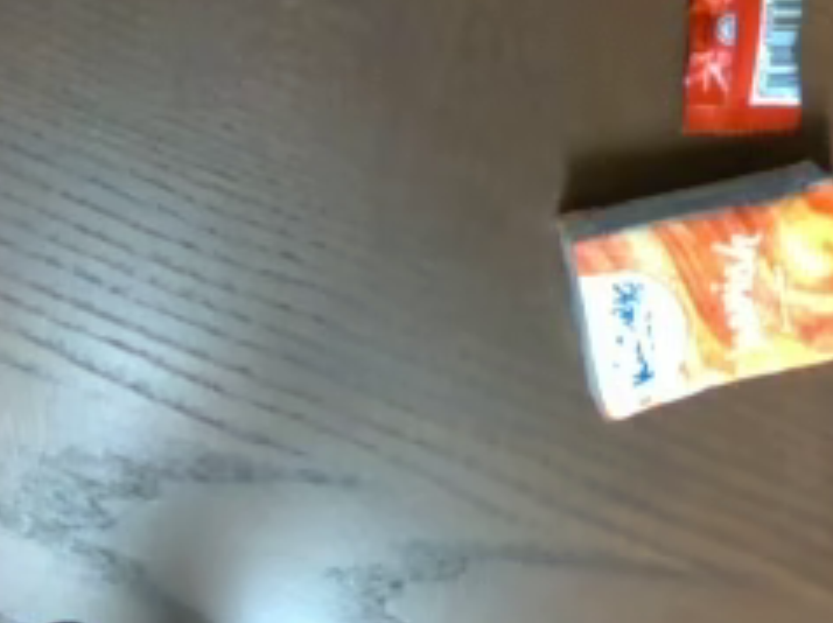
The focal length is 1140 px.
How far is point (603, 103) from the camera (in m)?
0.31
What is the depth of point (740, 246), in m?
0.29
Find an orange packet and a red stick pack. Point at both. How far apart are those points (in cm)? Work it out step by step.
Orange packet: pixel (708, 271), depth ≈ 29.3 cm
Red stick pack: pixel (726, 64), depth ≈ 30.1 cm
Difference in the image plane ≈ 5.5 cm
Depth difference = 30.1 − 29.3 = 0.8 cm
Straight-line distance = √(difference in the image plane² + depth difference²) = √(5.5² + 0.8²) = 5.6 cm
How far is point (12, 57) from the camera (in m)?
0.28
